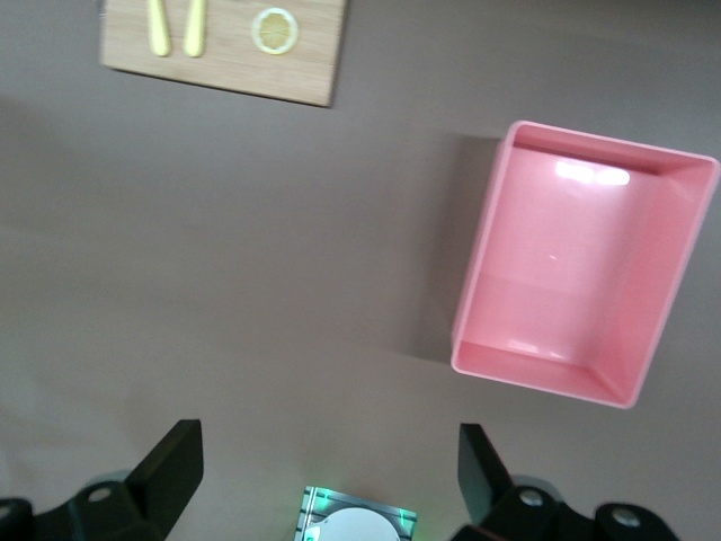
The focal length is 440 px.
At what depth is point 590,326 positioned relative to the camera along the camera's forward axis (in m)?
0.643

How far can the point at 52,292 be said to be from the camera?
71.5 cm

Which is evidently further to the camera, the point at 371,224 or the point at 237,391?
the point at 237,391

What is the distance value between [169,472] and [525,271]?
1.941 feet

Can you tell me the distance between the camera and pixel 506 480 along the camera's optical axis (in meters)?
0.114

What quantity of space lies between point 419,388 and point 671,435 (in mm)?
393

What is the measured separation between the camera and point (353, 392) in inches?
27.58

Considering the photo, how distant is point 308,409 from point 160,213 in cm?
38.9

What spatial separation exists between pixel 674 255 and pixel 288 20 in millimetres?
584

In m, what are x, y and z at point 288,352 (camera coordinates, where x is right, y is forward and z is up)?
(-0.119, 0.697, -0.128)

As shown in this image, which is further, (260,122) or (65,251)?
(65,251)

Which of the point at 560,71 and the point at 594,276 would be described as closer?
the point at 560,71

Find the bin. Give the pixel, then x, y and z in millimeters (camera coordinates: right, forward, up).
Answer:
[575, 272], at (307, 629, 0)

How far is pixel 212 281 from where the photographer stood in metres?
0.685

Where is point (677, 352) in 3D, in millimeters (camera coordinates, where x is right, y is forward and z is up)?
(465, 638, -118)

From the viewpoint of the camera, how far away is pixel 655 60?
1.855ft

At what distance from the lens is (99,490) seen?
0.106 m

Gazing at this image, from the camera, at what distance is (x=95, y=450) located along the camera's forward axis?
76.8 centimetres
